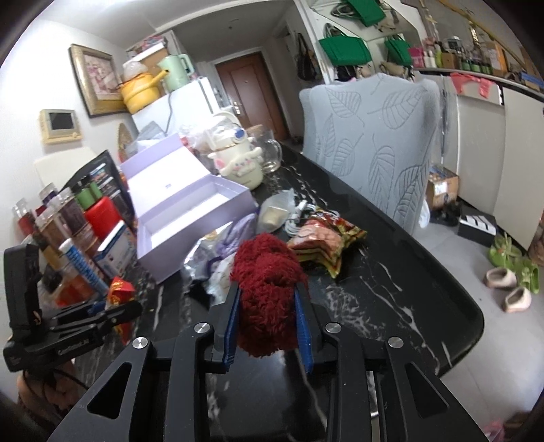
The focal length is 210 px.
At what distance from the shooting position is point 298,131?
11.510 feet

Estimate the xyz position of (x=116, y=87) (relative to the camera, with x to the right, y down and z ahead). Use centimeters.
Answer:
(-93.5, -89.4, 79.6)

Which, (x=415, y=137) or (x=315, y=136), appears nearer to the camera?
(x=415, y=137)

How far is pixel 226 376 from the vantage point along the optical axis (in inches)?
6.50

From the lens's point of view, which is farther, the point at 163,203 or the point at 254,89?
the point at 254,89

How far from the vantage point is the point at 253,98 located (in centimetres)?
340.1

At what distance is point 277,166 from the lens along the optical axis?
544mm

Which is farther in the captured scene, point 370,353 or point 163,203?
point 163,203

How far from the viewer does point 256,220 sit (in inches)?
11.64

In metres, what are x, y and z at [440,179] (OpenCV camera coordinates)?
(1.196, -0.368, 1.053)

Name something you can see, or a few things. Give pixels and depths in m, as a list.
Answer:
- red plush (269,292): 0.113 m

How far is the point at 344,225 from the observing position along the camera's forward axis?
245mm

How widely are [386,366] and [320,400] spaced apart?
112 mm

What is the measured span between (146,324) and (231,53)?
423.7cm

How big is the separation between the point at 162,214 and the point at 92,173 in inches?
11.52

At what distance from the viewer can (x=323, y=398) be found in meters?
0.13

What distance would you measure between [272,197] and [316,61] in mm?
2173

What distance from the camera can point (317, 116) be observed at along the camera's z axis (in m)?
0.56
